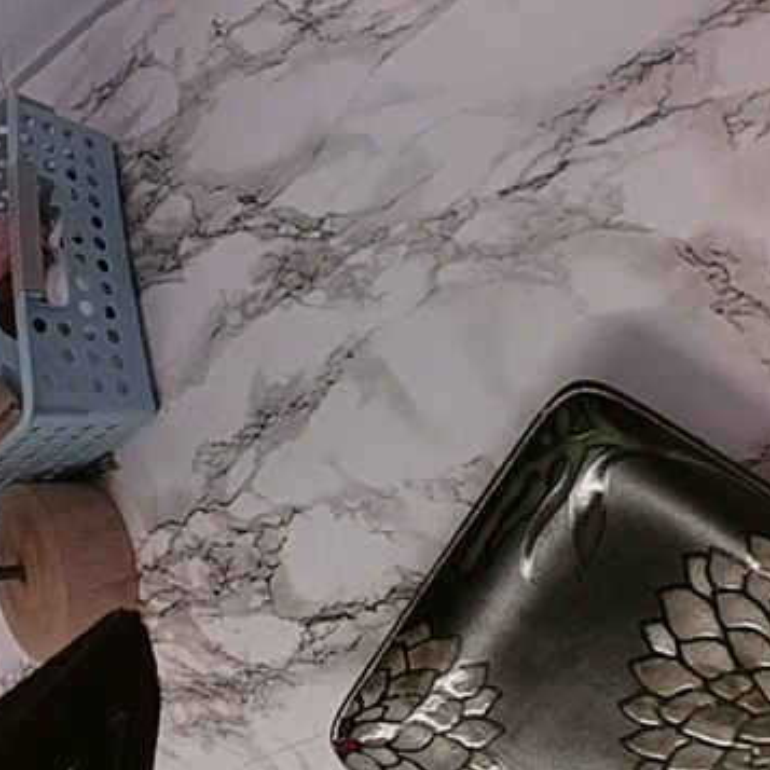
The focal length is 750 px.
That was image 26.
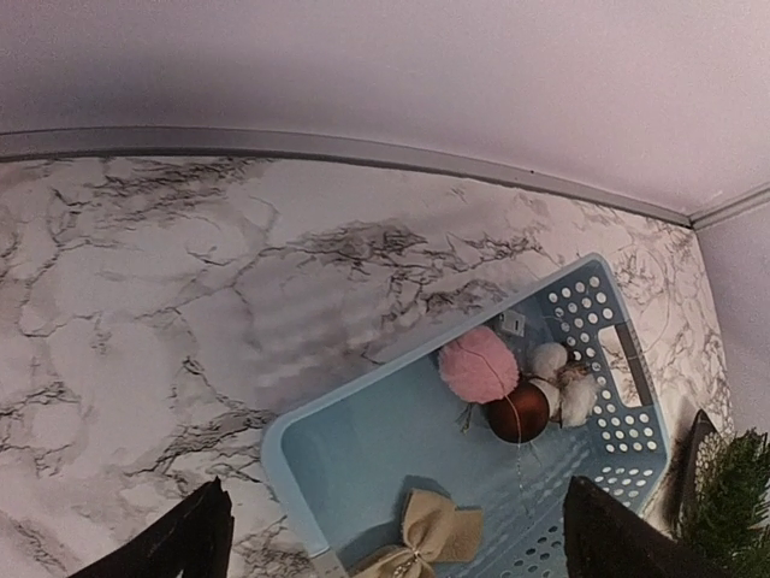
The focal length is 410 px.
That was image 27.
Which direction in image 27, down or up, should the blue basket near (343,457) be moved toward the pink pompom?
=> up
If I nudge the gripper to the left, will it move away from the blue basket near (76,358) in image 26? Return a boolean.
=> false
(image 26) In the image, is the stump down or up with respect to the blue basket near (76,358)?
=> down
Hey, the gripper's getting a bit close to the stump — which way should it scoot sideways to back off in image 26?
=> right
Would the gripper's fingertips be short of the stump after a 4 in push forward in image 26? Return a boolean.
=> true
